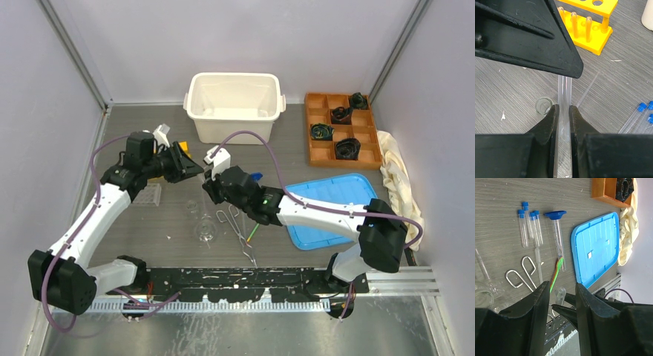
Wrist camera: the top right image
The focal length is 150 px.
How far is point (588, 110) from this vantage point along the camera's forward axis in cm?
32.7

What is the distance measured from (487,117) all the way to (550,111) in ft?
0.95

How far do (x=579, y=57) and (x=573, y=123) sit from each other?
0.05m

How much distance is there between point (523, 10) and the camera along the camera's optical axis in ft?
0.30

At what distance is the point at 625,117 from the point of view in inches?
12.24

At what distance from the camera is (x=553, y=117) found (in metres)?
0.11

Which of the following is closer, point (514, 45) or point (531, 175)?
point (531, 175)

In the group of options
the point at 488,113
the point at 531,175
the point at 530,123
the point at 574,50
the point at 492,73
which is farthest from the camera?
the point at 492,73

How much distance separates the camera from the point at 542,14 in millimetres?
97

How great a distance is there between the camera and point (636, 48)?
0.36 m

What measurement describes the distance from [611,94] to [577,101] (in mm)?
77

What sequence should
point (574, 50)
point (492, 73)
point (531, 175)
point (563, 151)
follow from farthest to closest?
point (492, 73), point (563, 151), point (574, 50), point (531, 175)

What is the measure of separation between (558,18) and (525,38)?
26 mm

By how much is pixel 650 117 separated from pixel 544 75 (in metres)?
0.25

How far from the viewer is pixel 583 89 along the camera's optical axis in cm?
34.3

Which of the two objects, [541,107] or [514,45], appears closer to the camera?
[514,45]

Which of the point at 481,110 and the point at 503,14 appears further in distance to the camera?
the point at 481,110

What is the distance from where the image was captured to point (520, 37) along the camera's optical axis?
0.311 feet

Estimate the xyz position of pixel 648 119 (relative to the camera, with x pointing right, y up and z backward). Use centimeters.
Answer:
(17.0, -6.2, -29.8)

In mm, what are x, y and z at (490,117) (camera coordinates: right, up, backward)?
(-171, -68, -355)

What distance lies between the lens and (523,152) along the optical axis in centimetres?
3.6

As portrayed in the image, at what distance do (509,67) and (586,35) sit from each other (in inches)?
8.13

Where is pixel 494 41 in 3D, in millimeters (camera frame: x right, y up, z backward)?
(-40, 28, -89)
